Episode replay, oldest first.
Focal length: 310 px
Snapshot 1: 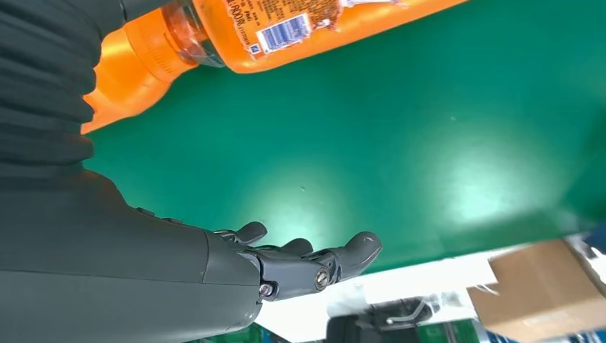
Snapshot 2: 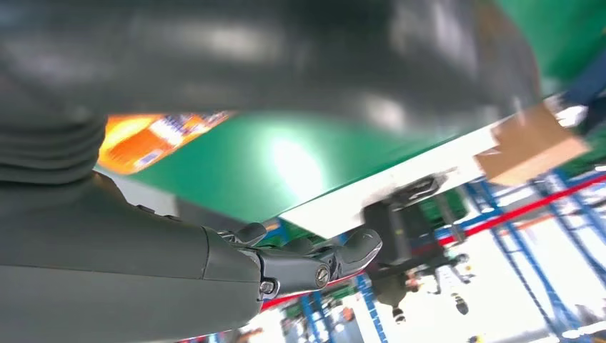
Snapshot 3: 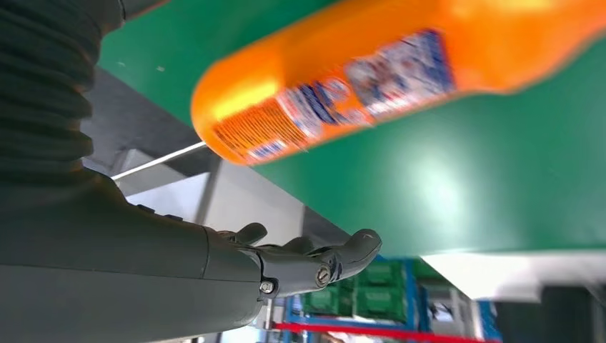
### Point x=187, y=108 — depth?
roughly 322 millimeters

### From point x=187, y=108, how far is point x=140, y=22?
roughly 97 millimeters

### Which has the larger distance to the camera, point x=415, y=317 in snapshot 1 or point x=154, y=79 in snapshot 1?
point x=415, y=317 in snapshot 1

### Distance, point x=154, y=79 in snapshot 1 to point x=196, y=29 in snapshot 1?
roughly 55 millimeters

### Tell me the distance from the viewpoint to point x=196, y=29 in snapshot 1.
roughly 210 millimeters

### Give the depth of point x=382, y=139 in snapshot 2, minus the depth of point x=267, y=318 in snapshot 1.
-213 millimeters

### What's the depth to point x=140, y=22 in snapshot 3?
roughly 239 millimeters

